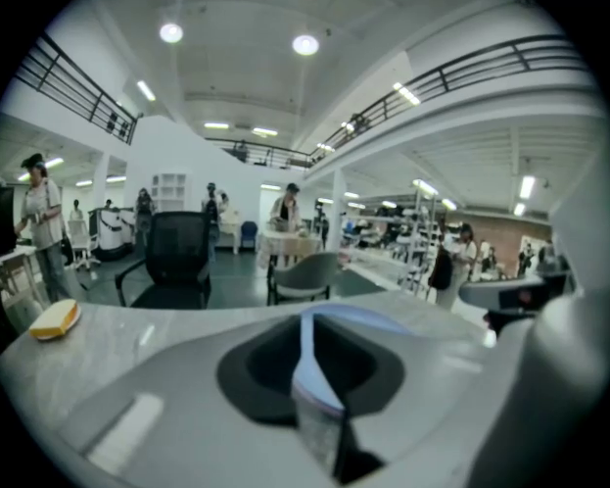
The estimated distance from point (379, 173) to the blue plate @ (354, 315) is 4.53 m.
Comparing the blue plate @ (354, 315) with point (312, 251), the object at greater depth is point (312, 251).
Of point (379, 173) and point (220, 298), the one nearer the lens is point (220, 298).
The z-distance from the camera to point (291, 161) is 5.25 m.
Between point (296, 105) and point (256, 177), the lens is nearest to point (256, 177).
